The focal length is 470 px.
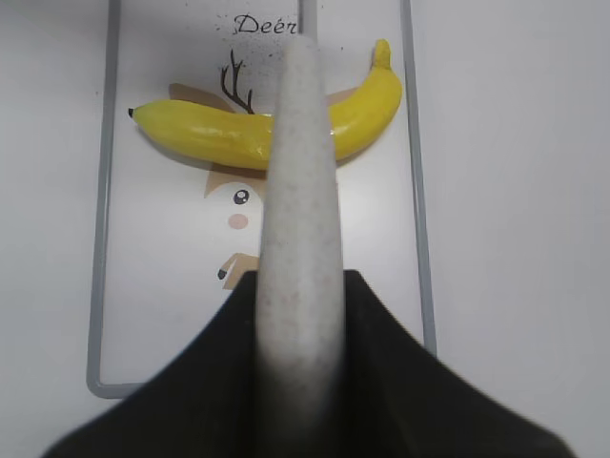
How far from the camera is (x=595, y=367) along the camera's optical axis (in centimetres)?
32.1

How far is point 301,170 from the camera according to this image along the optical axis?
0.104 m

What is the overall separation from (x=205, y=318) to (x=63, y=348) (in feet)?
0.298

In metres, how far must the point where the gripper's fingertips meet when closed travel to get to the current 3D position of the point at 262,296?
0.029

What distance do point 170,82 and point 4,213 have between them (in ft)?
0.462

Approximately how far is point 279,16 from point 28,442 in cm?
33.0

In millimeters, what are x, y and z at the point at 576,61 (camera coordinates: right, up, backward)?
(208, 116, -364)

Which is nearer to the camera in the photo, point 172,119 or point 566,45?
point 172,119

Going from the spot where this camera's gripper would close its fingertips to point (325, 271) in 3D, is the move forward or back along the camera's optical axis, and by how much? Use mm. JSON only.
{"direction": "back", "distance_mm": 26}

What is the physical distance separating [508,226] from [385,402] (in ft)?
0.986

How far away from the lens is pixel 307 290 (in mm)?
91

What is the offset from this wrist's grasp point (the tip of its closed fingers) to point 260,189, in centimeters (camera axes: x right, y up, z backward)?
(-3.1, 4.1, -20.2)

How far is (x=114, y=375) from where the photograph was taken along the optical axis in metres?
0.294

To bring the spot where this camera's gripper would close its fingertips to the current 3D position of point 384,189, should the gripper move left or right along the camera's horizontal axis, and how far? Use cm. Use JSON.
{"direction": "right", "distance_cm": 5.6}

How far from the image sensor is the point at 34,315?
30.2 cm

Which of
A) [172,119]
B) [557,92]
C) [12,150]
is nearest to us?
[172,119]

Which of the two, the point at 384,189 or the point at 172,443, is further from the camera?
the point at 384,189

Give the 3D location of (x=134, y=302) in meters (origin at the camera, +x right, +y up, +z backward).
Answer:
(-0.111, -0.059, -0.303)

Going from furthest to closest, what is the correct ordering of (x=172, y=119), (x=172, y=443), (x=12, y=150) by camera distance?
(x=12, y=150) → (x=172, y=119) → (x=172, y=443)

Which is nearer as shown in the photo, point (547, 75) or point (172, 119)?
point (172, 119)

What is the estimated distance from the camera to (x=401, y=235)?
325 mm

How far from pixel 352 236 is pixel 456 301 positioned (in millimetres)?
84

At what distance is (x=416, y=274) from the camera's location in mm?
320

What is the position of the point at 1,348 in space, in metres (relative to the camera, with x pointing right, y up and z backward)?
(-0.193, -0.087, -0.297)

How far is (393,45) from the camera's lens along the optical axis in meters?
0.353

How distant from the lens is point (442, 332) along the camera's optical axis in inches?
12.53

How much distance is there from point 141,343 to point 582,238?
31.2cm
